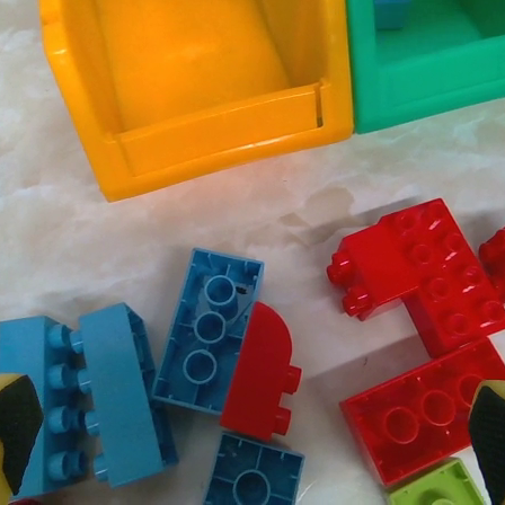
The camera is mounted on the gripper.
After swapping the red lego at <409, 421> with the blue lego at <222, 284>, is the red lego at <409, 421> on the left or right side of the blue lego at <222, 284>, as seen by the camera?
left
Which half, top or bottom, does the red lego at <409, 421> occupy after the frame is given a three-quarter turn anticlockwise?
bottom
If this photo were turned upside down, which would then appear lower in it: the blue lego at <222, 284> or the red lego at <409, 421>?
the blue lego
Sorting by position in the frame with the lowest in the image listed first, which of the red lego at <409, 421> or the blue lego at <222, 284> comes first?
the red lego
